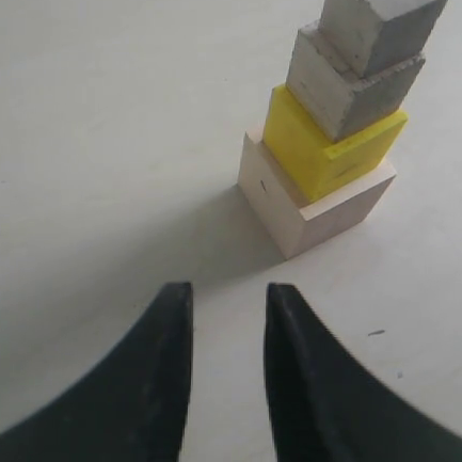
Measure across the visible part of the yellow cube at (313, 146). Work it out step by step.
Actual span ≈ 8.0 cm
Endpoints: (263, 135), (380, 161)
Span in pixels = √((380 - 263)² + (161 - 135)²) = 120 px
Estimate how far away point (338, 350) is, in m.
0.09
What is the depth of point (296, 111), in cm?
31.4
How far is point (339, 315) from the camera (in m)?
0.40
